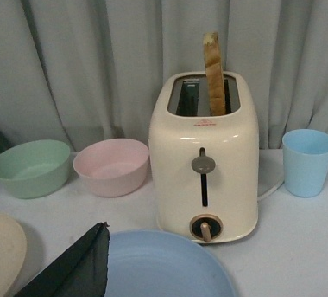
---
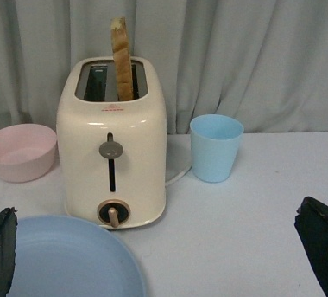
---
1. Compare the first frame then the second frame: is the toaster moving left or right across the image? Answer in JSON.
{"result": "left"}
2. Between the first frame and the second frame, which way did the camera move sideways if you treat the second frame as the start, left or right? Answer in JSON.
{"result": "left"}
